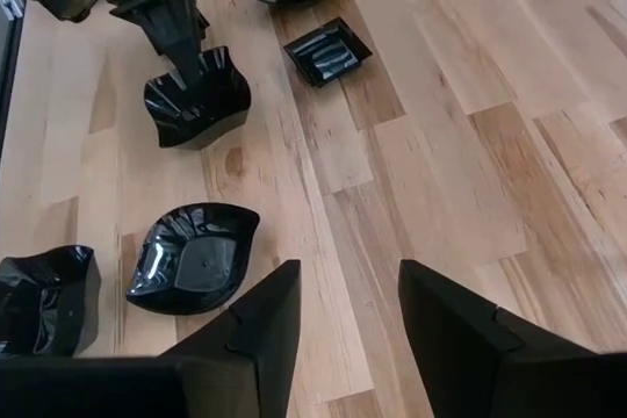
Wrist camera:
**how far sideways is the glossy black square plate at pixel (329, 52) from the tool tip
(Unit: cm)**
0.3 to the left

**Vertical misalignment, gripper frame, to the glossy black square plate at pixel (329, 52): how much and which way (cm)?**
6.8 up

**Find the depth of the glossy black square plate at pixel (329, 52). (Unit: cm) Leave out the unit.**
34.4

